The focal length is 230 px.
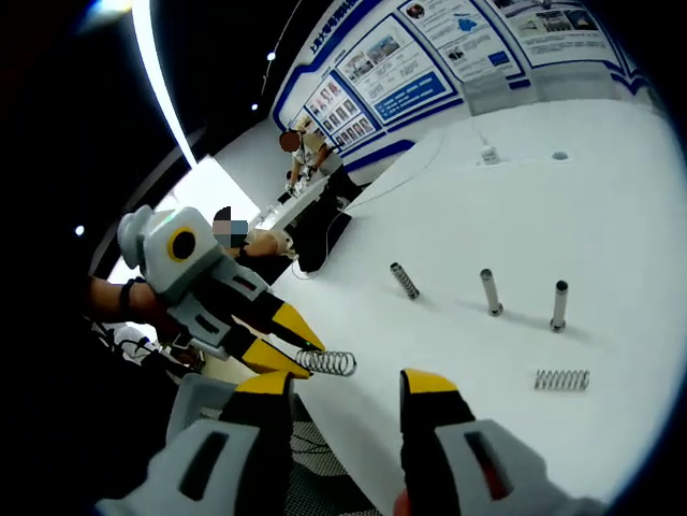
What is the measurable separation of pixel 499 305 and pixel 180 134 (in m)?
3.40

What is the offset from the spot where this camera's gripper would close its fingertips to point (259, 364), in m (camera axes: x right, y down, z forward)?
(-0.064, 0.006, 0.011)

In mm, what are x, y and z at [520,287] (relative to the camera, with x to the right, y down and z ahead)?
(186, 23, 192)

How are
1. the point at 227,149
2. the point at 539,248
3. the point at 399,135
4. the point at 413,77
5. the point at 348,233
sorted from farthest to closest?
1. the point at 227,149
2. the point at 399,135
3. the point at 413,77
4. the point at 348,233
5. the point at 539,248

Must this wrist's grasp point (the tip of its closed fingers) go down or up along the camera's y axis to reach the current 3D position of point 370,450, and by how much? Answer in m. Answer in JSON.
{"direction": "down", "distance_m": 0.119}

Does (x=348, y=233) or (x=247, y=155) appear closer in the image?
(x=348, y=233)

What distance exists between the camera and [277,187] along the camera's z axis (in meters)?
4.14

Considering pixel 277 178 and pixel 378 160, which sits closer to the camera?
pixel 378 160

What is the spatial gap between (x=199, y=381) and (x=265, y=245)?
93.1 centimetres

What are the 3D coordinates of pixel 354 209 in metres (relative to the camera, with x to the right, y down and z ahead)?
(0.024, -0.192, 0.746)

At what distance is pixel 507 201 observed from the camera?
11.44 inches

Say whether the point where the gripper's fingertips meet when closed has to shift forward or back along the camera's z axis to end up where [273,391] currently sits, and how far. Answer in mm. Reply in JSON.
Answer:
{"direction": "back", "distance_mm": 44}

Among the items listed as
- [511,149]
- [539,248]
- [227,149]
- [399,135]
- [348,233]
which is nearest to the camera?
[539,248]

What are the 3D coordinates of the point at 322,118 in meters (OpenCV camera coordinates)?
(-0.396, -2.319, 3.009)

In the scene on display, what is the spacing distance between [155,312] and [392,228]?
0.44 meters

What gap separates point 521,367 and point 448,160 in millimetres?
591

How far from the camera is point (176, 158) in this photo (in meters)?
2.60

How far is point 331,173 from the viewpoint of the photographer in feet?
7.36

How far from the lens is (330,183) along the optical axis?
2240 millimetres

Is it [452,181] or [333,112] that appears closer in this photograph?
[452,181]

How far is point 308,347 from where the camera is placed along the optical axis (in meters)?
0.16

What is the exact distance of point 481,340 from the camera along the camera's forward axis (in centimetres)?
18.7

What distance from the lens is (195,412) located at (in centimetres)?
17.9

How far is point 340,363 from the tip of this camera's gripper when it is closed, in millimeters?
11

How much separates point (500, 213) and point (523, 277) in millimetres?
138

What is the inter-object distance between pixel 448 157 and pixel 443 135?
329 millimetres

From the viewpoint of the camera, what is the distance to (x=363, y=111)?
8.041 feet
